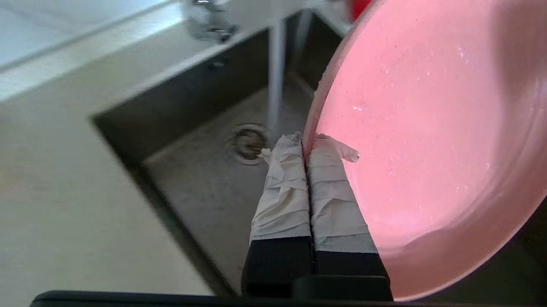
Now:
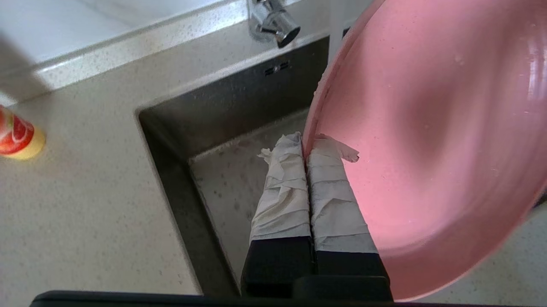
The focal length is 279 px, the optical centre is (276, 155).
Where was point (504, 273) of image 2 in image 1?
hidden
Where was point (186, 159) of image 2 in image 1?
[141, 160]
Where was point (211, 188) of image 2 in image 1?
[172, 185]
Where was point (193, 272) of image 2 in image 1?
[181, 251]
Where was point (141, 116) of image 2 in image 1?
[97, 121]
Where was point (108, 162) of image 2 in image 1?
[72, 169]
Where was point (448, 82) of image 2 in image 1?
hidden
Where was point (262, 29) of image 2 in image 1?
[203, 28]
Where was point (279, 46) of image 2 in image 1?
[221, 43]
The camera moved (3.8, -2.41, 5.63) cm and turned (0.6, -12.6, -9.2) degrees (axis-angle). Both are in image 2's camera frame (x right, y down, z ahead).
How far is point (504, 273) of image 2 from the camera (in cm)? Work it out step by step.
Same point in image 1: hidden, so can't triangulate
Estimated depth ≈ 33.1 cm
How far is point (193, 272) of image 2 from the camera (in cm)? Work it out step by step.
Same point in image 1: (181, 251)
Lens distortion: small
Without the rotation = (181, 251) rotated by (-0.6, 12.6, 9.2) degrees = (232, 238)
Shift in x = 232 − 193 = 39 px
Pixels from centre = 232 − 276 = -44 px
Depth = (focal length × move right − pixels from centre × move ahead) / shift = (279 × 3.8 − (-44) × 5.63) / 39 = (1060.2 − (-247.72)) / 39 = 1307.92 / 39 = 33.5 cm
